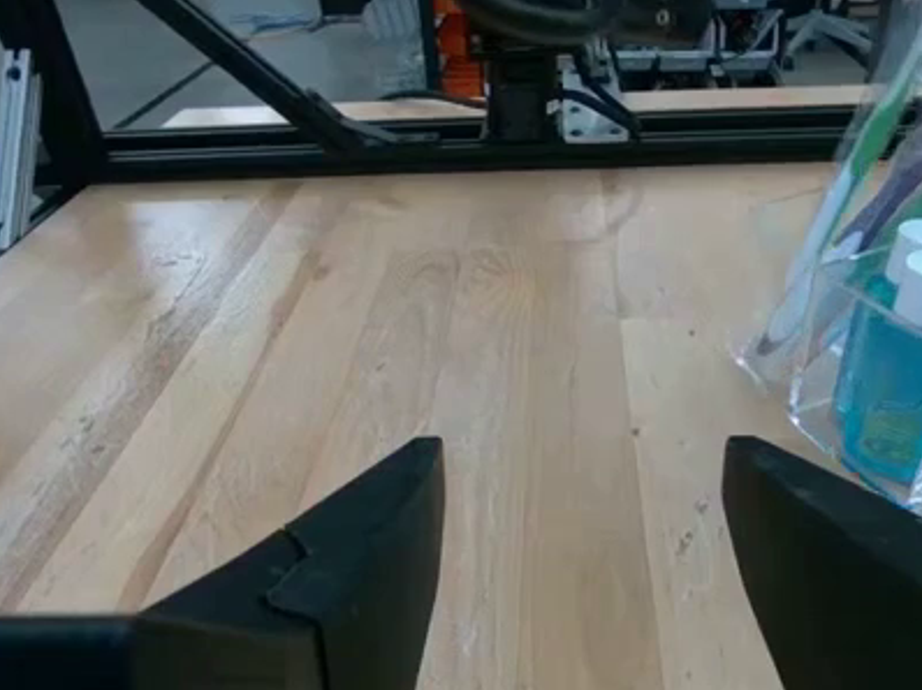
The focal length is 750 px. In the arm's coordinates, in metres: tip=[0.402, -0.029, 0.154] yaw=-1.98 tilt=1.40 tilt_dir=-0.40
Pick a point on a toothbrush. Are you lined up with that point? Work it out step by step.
Toothbrush: at (881, 126)
Going straight down, the gripper lands: below the picture
Error right in the picture ≈ 0.137 m
Error up in the picture ≈ 0.215 m
Picture right, in the arm's axes = (cos(yaw), sin(yaw)) = (cos(-1.98), sin(-1.98)) = (-0.398, -0.917)
Picture up, in the arm's axes = (-sin(yaw), cos(yaw)) = (0.917, -0.398)
Move = error right × picture right + error up × picture up = 0.137 × (-0.398, -0.917) + 0.215 × (0.917, -0.398) = (0.143, -0.211) m
Target = tip + move = (0.402, -0.029) + (0.143, -0.211) = (0.545, -0.240) m
Distance to move = √(0.143² + (-0.211)²) = 0.255 m
Lined up (within 0.02 m)? 0.255 ≥ 0.02, so no
